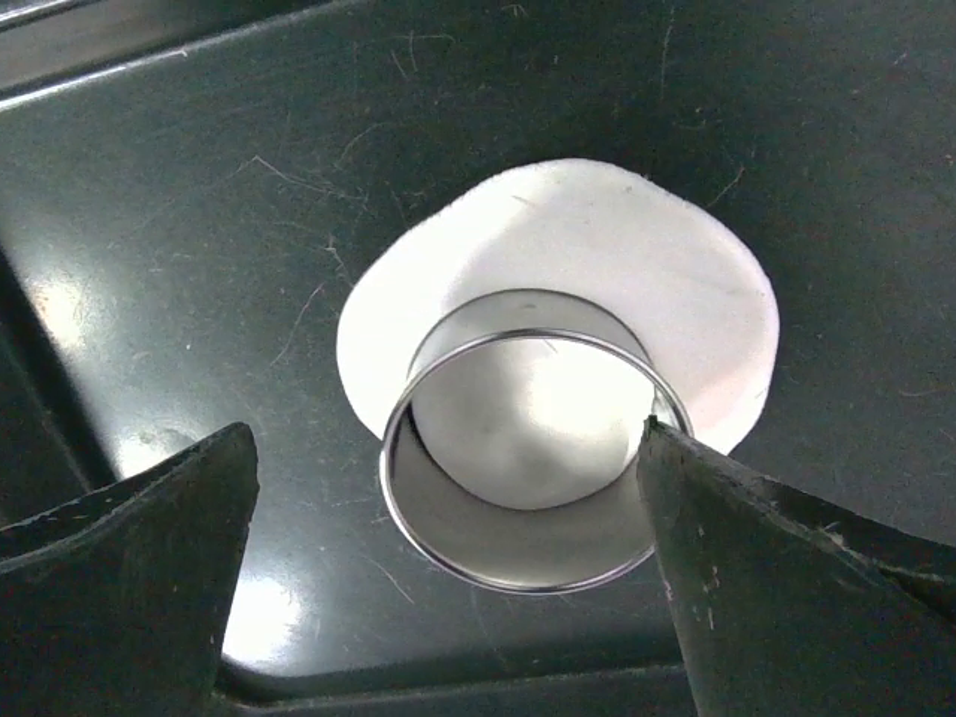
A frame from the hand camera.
<question>Give the distance from the end effector fingertips to the black tray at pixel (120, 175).</question>
<answer>~10.3 centimeters</answer>
